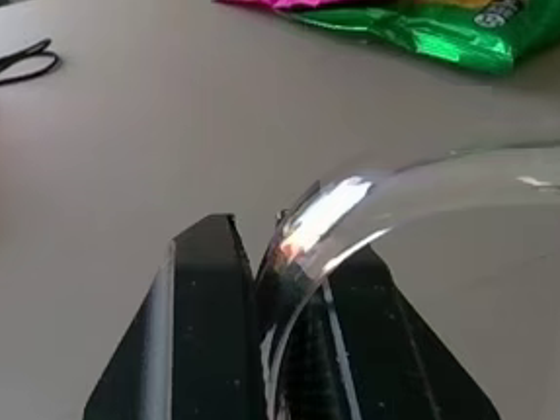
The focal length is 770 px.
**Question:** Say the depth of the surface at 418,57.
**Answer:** The depth is 37.2 centimeters.

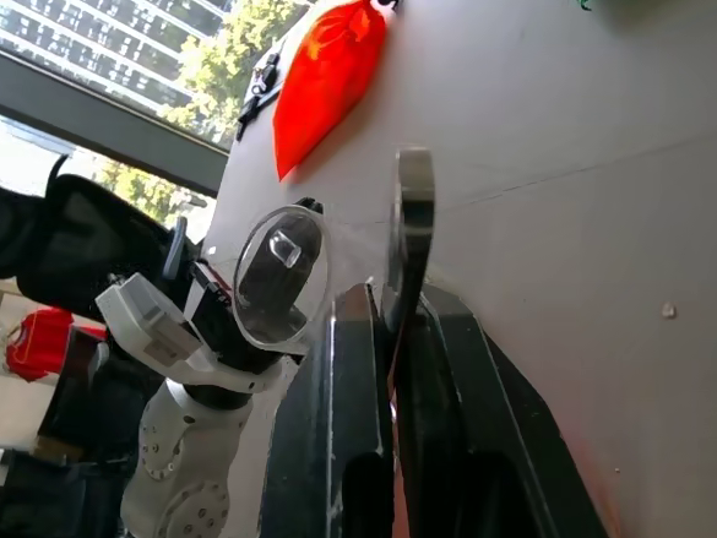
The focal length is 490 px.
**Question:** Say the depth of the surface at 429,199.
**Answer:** The depth is 6.3 centimeters.

